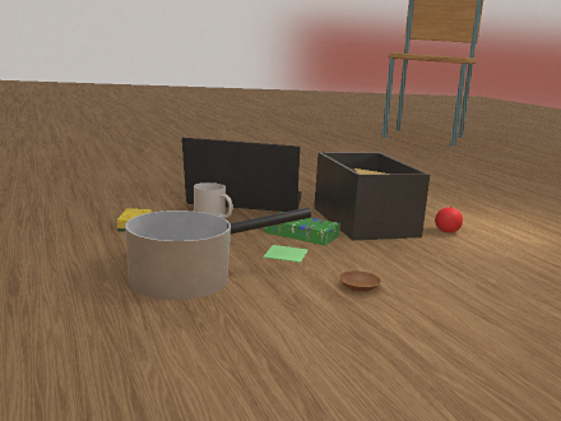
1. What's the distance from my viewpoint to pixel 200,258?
3.5 feet.
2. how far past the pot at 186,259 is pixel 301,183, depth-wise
3.3 feet.
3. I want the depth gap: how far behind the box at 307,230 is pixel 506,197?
2.0 feet.
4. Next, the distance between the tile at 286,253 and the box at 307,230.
0.4 feet.
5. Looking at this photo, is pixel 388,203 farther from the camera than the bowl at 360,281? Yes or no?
Yes.
